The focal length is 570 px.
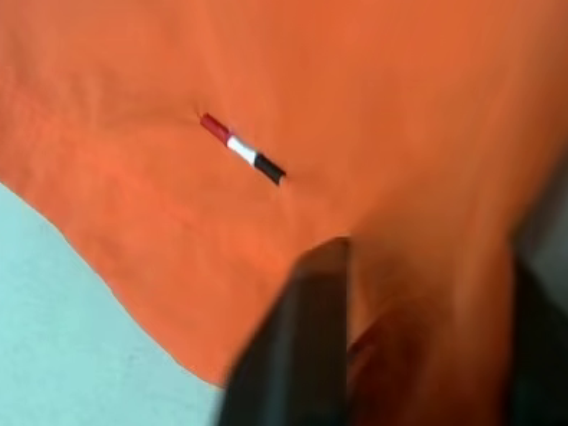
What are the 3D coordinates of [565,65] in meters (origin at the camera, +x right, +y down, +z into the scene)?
(0.046, -0.025, 0.090)

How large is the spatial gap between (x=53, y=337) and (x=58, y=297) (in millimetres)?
13

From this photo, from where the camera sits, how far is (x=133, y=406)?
161 mm

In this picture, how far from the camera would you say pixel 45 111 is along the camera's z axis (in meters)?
0.16

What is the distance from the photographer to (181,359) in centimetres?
13.7

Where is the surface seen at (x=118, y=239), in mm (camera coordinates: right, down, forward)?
(-41, 7, 146)

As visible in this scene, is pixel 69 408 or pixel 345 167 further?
pixel 69 408

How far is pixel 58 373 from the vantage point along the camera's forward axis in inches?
7.18

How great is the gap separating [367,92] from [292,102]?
0.02 m

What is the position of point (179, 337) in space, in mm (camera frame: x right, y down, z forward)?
(-24, 29, 136)

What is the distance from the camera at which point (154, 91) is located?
13.7 cm

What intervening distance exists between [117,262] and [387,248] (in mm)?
79

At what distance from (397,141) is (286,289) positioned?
3.5cm

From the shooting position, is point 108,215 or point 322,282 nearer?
point 322,282

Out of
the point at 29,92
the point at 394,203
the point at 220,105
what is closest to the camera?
the point at 394,203

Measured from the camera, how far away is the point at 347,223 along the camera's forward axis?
10.4 centimetres

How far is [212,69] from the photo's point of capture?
126 millimetres

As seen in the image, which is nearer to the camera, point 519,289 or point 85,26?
point 519,289

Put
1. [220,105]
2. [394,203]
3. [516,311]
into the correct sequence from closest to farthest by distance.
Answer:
[516,311] → [394,203] → [220,105]

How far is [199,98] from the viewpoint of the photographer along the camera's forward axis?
129 millimetres

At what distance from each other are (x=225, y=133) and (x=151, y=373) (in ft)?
0.23

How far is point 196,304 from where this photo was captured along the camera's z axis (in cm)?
13.2

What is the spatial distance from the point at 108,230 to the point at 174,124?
0.04 m
